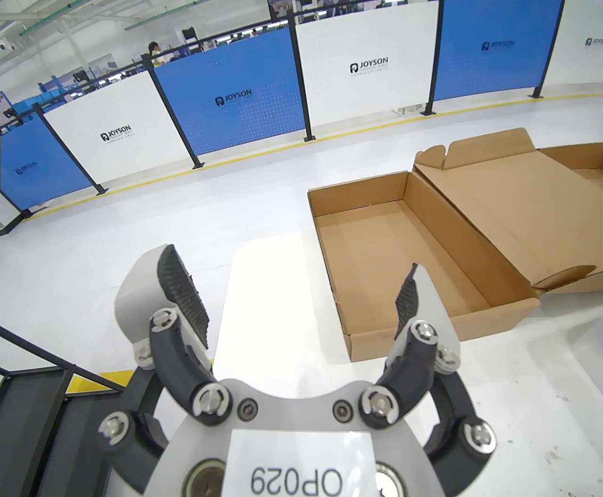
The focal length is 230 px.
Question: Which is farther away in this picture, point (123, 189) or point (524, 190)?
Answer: Point (123, 189)

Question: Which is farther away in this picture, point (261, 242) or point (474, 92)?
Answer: Point (474, 92)

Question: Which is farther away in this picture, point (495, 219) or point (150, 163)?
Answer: Point (150, 163)

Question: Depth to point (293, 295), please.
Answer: Around 37.2 centimetres

